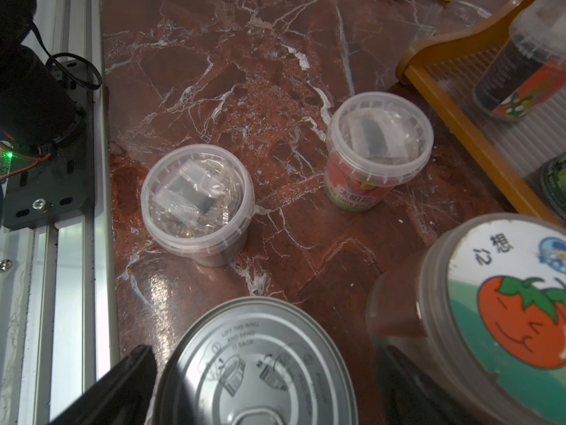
Question: Give me the fingertip distance to the lid @ x=256, y=373.
Answer: About 0.7 cm

